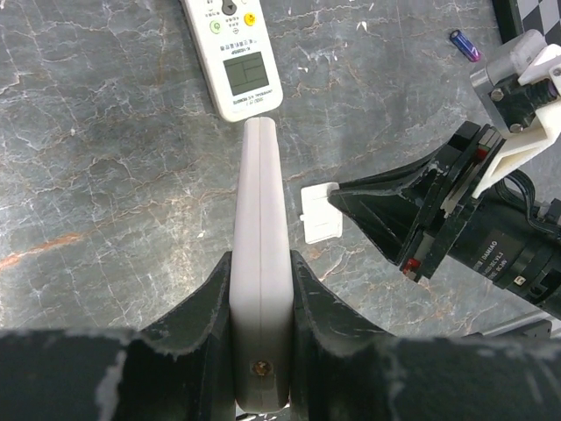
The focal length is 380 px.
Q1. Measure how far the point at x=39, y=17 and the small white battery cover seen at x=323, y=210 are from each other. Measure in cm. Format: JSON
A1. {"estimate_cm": 23.6}

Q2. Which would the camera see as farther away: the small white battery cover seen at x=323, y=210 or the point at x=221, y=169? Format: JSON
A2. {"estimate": "small white battery cover seen at x=323, y=210"}

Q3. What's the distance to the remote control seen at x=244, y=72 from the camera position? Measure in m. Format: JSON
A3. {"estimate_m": 0.248}

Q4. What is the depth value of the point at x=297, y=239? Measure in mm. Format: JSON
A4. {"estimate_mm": 321}

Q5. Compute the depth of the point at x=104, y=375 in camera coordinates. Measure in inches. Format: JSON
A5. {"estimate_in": 1.2}

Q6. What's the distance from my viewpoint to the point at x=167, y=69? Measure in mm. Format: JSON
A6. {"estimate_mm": 243}

